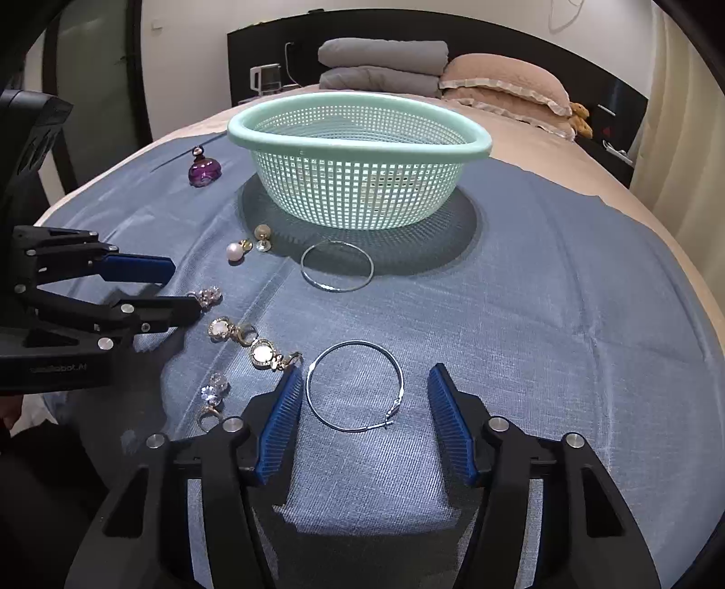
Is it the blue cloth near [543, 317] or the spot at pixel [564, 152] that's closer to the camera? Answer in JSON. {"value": "blue cloth near [543, 317]"}
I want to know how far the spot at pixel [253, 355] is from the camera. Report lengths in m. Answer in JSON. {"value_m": 0.124}
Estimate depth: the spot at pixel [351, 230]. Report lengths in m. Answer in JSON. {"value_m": 0.195}
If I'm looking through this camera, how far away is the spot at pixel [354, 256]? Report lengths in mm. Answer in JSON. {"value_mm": 177}
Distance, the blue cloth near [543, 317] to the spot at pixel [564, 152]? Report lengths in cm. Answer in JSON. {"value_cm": 77.6}
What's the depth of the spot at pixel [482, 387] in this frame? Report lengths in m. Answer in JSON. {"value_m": 0.118}
